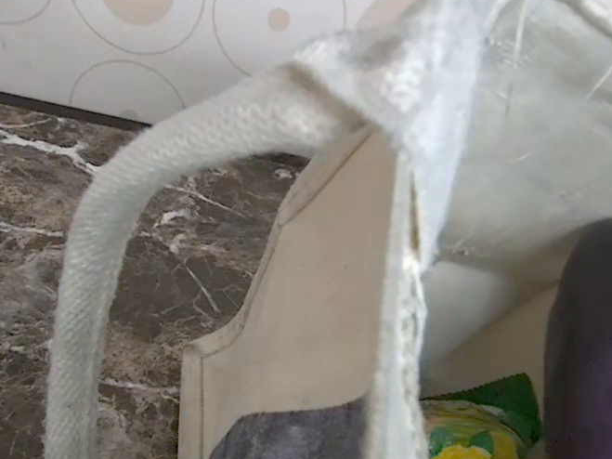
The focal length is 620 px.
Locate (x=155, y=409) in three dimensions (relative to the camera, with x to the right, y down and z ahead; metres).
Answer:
(-0.091, 0.102, 0.365)

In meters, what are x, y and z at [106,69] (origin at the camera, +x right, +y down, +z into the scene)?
(-0.170, -0.124, 0.527)

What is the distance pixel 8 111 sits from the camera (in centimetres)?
49.9

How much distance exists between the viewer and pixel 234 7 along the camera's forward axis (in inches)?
19.42

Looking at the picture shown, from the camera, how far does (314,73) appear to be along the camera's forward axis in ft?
0.321

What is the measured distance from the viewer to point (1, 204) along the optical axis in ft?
1.431

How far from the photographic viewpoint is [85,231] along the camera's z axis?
0.411 feet

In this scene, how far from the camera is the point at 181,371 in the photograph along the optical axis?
0.384 meters

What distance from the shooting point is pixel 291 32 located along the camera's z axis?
508 millimetres

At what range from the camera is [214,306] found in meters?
0.424

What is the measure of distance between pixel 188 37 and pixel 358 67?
0.445m

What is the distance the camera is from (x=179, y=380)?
0.381m

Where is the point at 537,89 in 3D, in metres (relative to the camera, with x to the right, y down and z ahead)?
(0.061, -0.034, 0.174)
